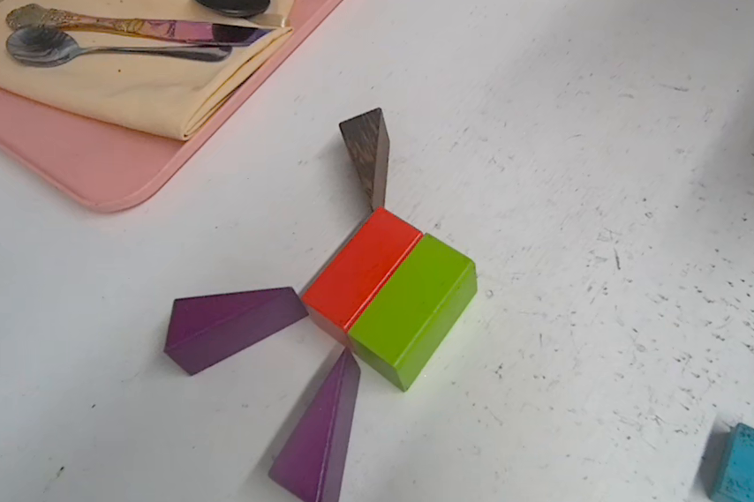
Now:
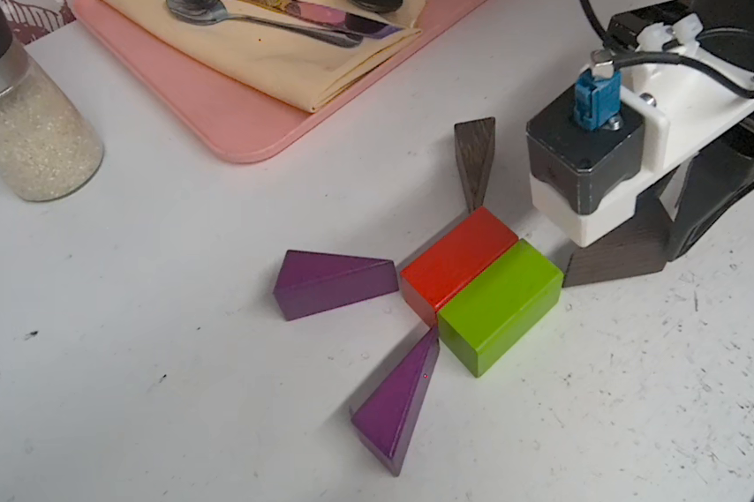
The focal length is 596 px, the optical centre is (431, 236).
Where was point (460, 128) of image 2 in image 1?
[345, 126]
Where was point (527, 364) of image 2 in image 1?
[454, 365]
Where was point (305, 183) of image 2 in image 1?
[192, 219]
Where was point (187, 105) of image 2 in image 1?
[48, 158]
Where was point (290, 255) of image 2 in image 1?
[178, 304]
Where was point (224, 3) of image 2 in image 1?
[74, 38]
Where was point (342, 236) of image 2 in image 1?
[236, 268]
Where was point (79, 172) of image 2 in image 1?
out of view
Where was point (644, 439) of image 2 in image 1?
[585, 418]
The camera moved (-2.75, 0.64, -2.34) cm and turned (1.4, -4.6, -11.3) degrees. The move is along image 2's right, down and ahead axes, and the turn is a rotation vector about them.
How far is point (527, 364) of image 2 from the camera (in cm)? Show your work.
In image 1: (454, 365)
Lens distortion: small, but non-square pixels can throw off triangulation
Depth by eye ≈ 30.6 cm
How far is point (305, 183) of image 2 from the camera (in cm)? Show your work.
In image 1: (192, 219)
Lens distortion: small
With the camera's turn undone = (192, 219) rotated by (-1.4, 4.6, 11.3) degrees = (252, 193)
Disparity in x = 252 - 305 = -53 px
Pixels from centre = 252 - 431 = -179 px
Depth = (focal length * move right - pixels from centre * move ahead) / disparity = (596 * (-2.75) - (-179) * (-2.34)) / (-53) = (-1639 - 418.86) / (-53) = -2057.86 / (-53) = 38.8 cm
